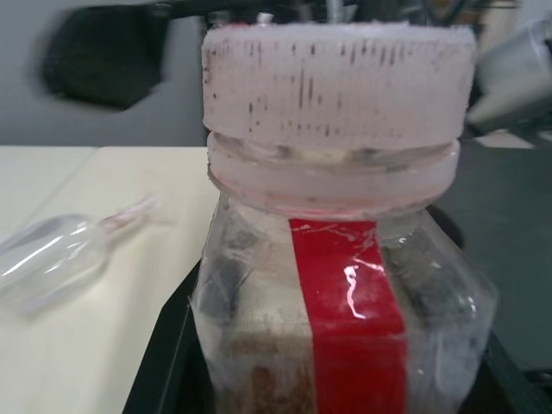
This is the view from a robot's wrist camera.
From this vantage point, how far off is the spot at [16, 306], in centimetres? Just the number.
27.0
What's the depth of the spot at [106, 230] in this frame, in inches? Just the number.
13.2
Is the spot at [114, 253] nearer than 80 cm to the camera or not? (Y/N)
Y
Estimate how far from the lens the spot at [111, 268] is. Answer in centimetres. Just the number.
33.0
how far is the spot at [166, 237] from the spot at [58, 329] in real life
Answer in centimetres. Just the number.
13.1
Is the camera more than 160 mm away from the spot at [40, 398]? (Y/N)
Y
